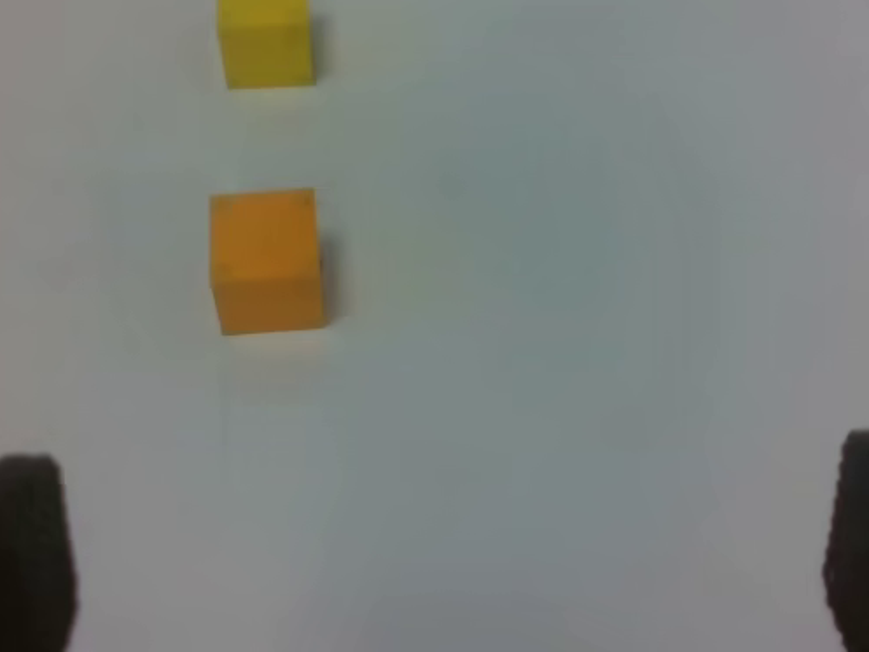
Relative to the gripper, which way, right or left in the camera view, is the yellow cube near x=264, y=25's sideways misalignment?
left

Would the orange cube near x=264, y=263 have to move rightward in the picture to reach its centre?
yes

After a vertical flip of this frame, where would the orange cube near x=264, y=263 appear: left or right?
left

